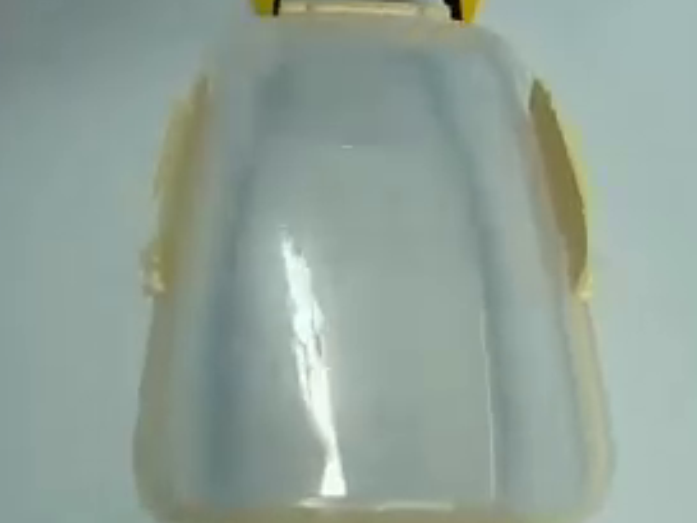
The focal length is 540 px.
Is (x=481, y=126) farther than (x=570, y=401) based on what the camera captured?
Yes

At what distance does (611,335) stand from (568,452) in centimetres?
5.6

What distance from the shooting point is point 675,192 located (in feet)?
0.807

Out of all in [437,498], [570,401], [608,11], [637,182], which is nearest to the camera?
[437,498]

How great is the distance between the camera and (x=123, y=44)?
0.293 m

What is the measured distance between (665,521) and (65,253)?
274 mm

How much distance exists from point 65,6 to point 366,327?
32.9 centimetres

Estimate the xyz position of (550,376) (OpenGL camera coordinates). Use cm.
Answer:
(7.7, -4.3, -19.1)

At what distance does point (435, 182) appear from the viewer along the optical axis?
9.20 inches

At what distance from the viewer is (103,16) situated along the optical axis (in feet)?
1.022

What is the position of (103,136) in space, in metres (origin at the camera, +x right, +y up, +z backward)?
(-0.125, 0.066, -0.251)

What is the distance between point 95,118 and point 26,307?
4.41 inches

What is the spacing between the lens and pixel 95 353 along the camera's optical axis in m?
0.192

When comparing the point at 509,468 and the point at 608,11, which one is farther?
the point at 608,11

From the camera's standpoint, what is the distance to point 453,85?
268 mm

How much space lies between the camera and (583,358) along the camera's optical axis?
193mm

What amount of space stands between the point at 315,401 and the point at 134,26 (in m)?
0.266

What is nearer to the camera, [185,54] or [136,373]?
[136,373]

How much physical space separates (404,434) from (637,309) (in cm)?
11.8

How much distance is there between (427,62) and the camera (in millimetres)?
276

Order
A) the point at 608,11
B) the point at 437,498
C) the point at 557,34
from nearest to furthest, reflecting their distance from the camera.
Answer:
the point at 437,498 → the point at 557,34 → the point at 608,11

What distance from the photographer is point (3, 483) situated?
0.534 ft

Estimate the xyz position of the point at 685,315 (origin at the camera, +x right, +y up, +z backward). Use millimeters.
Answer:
(153, -21, -209)
